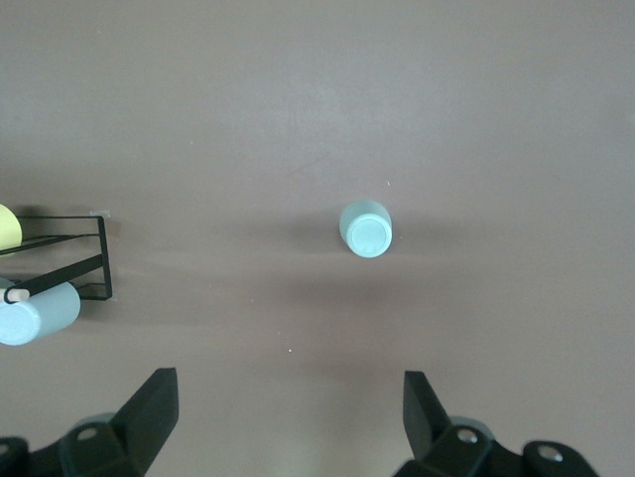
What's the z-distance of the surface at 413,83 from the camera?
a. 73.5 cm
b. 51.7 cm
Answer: b
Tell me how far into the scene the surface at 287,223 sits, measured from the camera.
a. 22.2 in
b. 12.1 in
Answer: a
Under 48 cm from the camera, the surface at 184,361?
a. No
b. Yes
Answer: a
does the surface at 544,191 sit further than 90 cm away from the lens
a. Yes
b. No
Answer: b
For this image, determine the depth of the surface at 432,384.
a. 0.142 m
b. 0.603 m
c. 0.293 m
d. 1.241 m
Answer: b
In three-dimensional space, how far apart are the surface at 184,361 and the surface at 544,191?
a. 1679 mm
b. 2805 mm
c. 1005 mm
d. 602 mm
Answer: d
